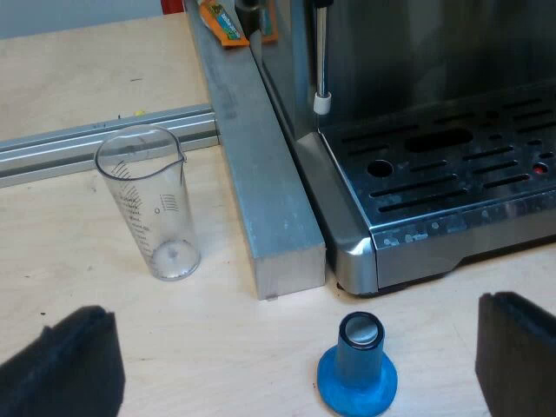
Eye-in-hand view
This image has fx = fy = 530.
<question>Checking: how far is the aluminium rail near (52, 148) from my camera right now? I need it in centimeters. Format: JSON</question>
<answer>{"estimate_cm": 47.3}</answer>
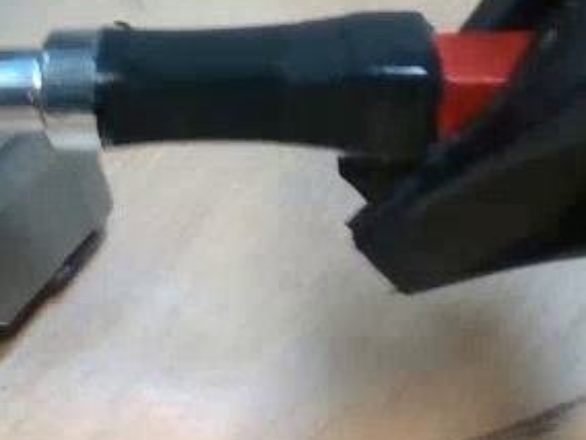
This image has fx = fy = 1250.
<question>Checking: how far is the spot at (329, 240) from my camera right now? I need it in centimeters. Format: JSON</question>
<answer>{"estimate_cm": 46.1}</answer>
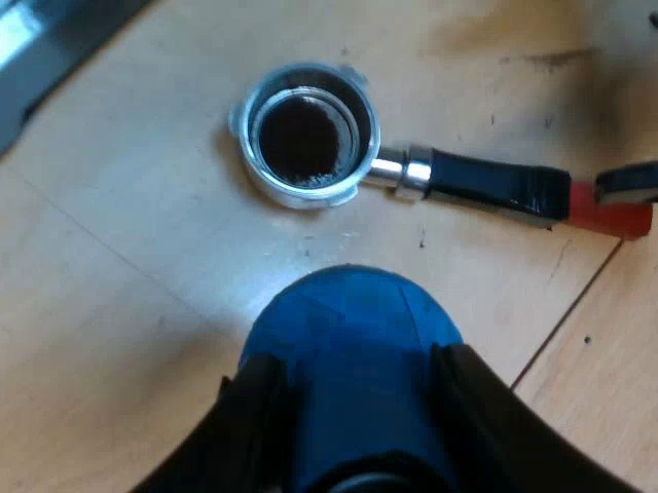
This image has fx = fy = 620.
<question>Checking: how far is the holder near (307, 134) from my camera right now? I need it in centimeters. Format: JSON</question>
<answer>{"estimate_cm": 28.0}</answer>
